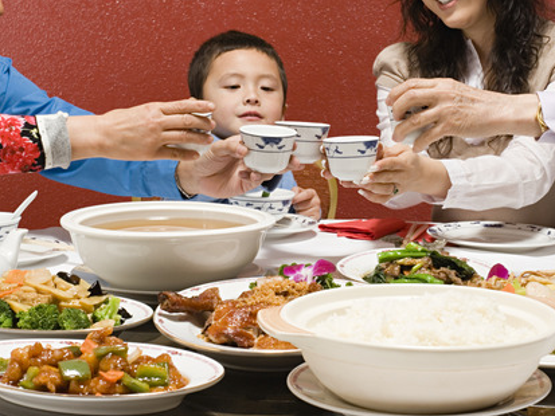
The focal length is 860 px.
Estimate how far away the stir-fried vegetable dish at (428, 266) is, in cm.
144.4
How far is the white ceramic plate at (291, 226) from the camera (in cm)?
220.9
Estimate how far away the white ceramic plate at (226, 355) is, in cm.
106.9
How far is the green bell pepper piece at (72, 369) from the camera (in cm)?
93.9
